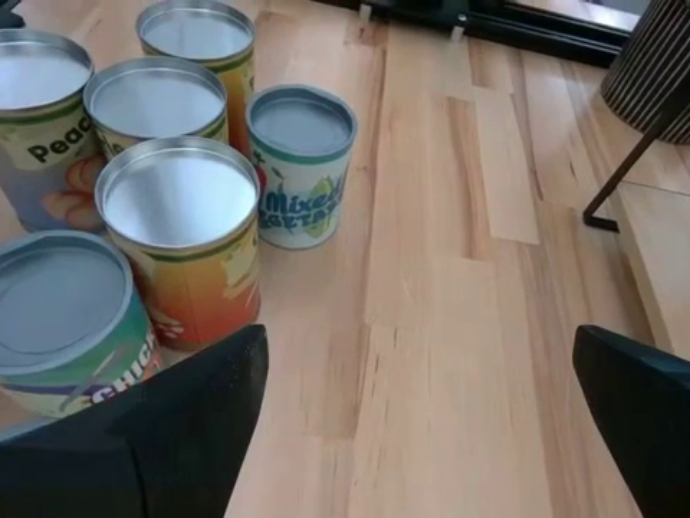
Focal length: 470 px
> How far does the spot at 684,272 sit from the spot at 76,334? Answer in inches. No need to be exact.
14 in
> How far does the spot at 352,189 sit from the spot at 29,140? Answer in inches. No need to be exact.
8 in
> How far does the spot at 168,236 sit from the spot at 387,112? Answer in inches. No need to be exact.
11 in
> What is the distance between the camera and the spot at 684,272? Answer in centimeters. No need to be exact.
30 cm
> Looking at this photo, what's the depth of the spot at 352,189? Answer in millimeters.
364 mm
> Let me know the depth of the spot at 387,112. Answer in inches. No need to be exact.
17 in
